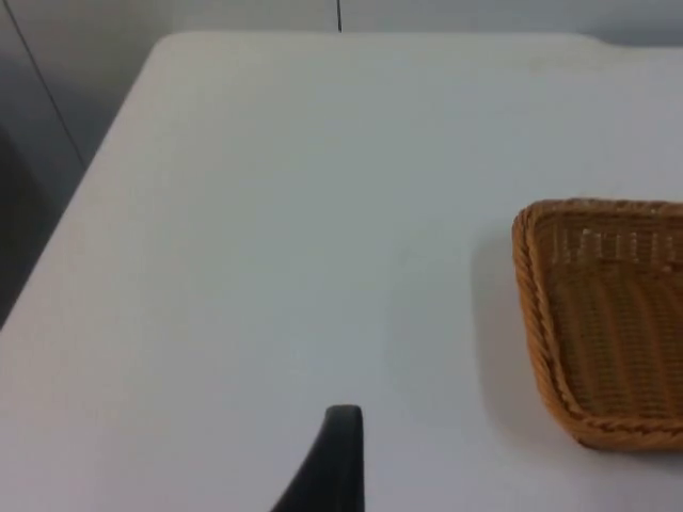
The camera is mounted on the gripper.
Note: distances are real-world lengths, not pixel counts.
Next, the distance between the spot at pixel (311,425) and the spot at pixel (212,131). Answer: 34.6 centimeters
Need depth of the spot at pixel (445,205) from the camera. Answer: 57.7 centimeters
How far is the spot at pixel (352,461) from where the picture was taken? Answer: 12.8 centimeters
Which is nearest the camera out of the spot at pixel (212,131) and the spot at pixel (311,425)? Answer: the spot at pixel (311,425)
